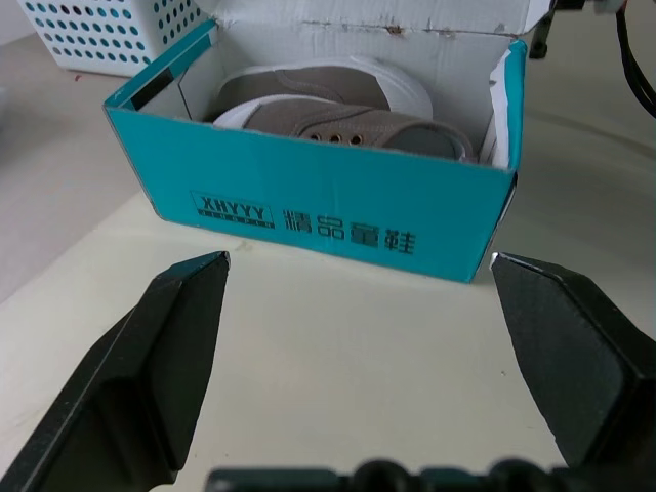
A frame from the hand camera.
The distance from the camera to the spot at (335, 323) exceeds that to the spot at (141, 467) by six inches.
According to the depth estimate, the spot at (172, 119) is eight inches from the camera.
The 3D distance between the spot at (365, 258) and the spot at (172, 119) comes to five inches.
